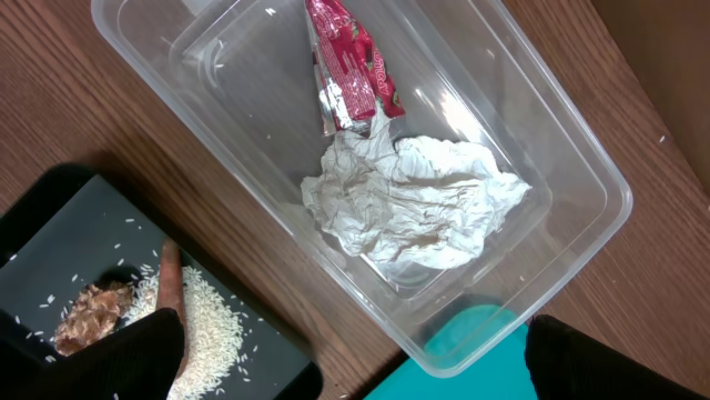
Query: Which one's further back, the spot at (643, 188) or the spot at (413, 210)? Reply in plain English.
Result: Depth comparison of the spot at (643, 188) and the spot at (413, 210): the farther is the spot at (643, 188).
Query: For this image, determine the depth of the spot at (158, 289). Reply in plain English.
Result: The z-distance from the camera to the spot at (158, 289) is 30.8cm.
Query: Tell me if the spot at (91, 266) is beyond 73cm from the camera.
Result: no
